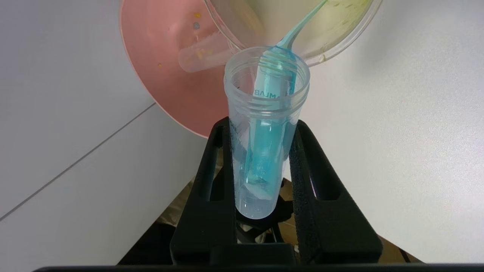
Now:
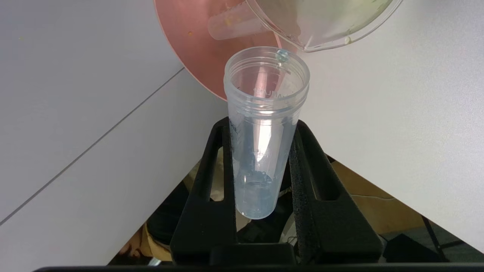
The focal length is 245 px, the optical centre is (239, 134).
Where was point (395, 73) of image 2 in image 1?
[366, 103]
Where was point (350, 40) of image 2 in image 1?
[324, 58]
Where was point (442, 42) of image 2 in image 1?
[406, 72]
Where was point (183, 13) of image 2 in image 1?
[153, 45]
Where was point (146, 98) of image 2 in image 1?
[112, 134]
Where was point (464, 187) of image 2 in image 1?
[444, 216]
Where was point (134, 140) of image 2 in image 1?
[96, 181]
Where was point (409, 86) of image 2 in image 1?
[381, 115]
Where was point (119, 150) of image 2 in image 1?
[77, 193]
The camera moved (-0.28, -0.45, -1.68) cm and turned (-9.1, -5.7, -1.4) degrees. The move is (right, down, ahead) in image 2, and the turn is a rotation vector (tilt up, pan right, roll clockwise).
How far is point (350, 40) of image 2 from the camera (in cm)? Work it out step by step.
In image 1: (324, 58)
Lens distortion: small
With the camera's turn undone = (324, 58) rotated by (9.1, 5.7, 1.4) degrees = (362, 11)
Shift in y = 11 - 40 = -29 px
Pixels from centre = 11 - 134 = -123 px
Depth = (focal length × move down - pixels from centre × move ahead) / shift = (245 × (-0.45) - (-123) × (-1.68)) / (-29) = (-110.25 - 206.64) / (-29) = -316.89 / (-29) = 10.9 cm
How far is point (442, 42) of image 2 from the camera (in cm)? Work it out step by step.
In image 1: (406, 72)
Lens distortion: small
With the camera's turn undone = (406, 72) rotated by (9.1, 5.7, 1.4) degrees = (458, 26)
Shift in x = 458 - 442 = 16 px
Pixels from centre = 458 - 239 = 219 px
Depth = (focal length × move right - pixels from centre × move ahead) / shift = (245 × (-0.28) - 219 × (-1.68)) / 16 = (-68.6 - (-367.92)) / 16 = 299.32 / 16 = 18.7 cm
